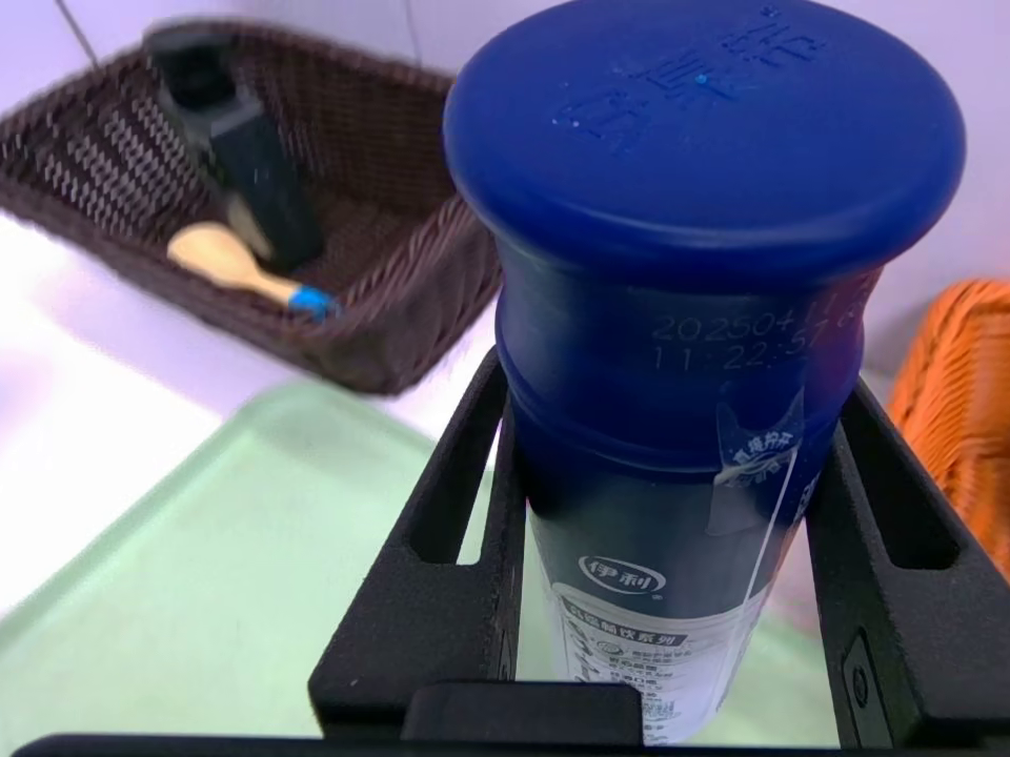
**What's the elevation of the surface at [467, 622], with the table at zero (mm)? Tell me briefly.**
It's 227 mm up.

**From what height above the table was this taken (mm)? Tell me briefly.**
It's 295 mm up.

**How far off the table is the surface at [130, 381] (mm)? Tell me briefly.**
Its height is 0 mm.

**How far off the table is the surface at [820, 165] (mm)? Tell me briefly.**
Its height is 261 mm.

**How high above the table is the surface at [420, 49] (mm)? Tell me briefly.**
Its height is 121 mm.

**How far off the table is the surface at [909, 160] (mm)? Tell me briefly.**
It's 261 mm up.

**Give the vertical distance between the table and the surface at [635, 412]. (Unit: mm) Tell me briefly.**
It's 237 mm up.

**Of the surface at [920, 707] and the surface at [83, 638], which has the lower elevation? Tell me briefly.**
The surface at [83, 638] is lower.

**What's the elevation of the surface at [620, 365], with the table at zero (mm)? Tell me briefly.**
It's 244 mm up.

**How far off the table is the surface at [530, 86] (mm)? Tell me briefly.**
Its height is 262 mm.

